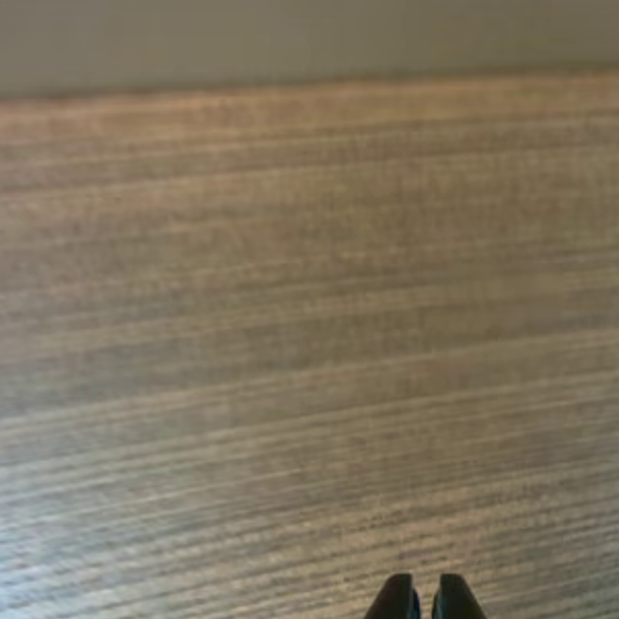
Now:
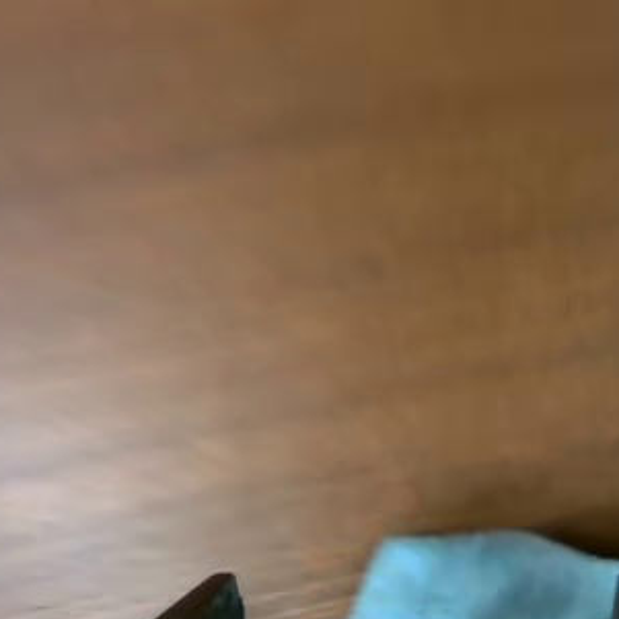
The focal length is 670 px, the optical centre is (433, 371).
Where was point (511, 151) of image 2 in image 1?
[350, 403]
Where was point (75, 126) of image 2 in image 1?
out of view
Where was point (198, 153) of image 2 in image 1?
[14, 402]
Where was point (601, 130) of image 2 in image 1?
[442, 383]
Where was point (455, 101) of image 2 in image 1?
[295, 352]
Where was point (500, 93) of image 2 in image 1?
[342, 345]
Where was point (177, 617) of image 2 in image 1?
on the gripper
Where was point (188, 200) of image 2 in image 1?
out of view
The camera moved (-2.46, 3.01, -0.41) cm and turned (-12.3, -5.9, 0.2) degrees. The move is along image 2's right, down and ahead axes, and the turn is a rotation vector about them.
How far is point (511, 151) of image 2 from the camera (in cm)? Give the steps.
In image 1: (350, 403)
Lens distortion: small
Without the rotation = (350, 403) rotated by (12.3, 5.9, -0.2) degrees = (419, 258)
Disparity in y = 258 − 151 = 107 px
Pixels from centre = 258 − 371 = -113 px
Depth = (focal length × move down − pixels from centre × move ahead) / disparity = (670 × 3.01 − (-113) × (-0.41)) / 107 = (2016.7 − 46.33) / 107 = 1970.37 / 107 = 18.4 cm
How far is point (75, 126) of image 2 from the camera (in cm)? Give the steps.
In image 1: out of view, so can't triangulate
Depth by eye ≈ 17.9 cm
